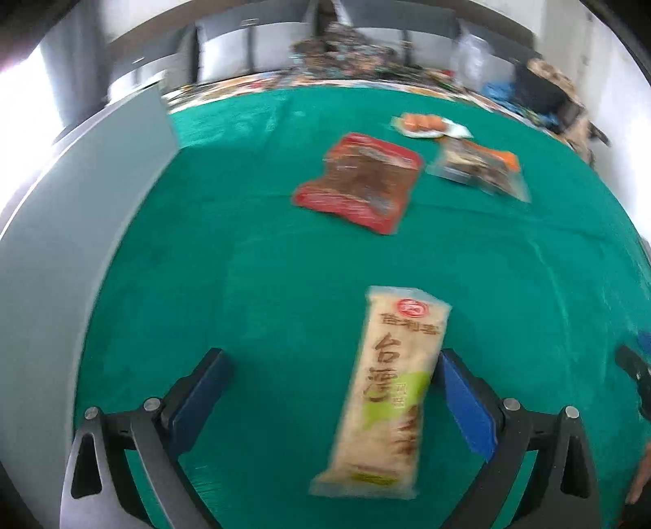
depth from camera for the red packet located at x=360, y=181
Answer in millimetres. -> ~173 mm
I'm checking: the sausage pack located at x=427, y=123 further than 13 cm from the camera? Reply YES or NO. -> YES
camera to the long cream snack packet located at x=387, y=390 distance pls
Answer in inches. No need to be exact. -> ~4 in
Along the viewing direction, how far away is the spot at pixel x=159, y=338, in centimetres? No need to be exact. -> ~12 cm
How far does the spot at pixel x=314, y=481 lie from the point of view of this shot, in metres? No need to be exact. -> ~0.08 m
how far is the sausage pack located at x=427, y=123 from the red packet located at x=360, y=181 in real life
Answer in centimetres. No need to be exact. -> ~15 cm
